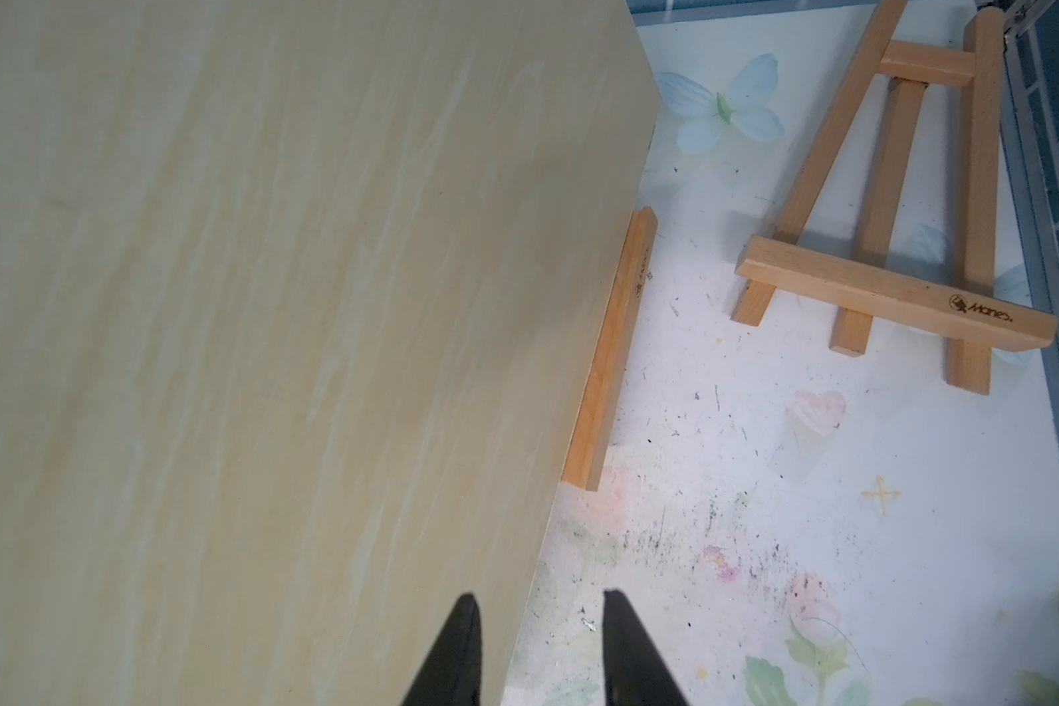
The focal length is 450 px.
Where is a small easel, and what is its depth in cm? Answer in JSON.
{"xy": [982, 323], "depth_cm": 29.7}
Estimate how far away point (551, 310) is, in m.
0.266
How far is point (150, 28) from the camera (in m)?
0.106
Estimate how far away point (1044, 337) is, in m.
0.290
